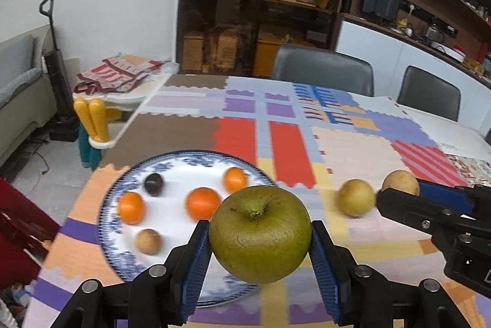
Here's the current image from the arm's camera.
Q1. What's the green apple near x=259, y=231's width? No need to be exact.
A1. Around 5 centimetres

Q2. camera to the blue-and-white plate near x=189, y=169 distance pls
No need to be exact.
A2. Around 31 centimetres

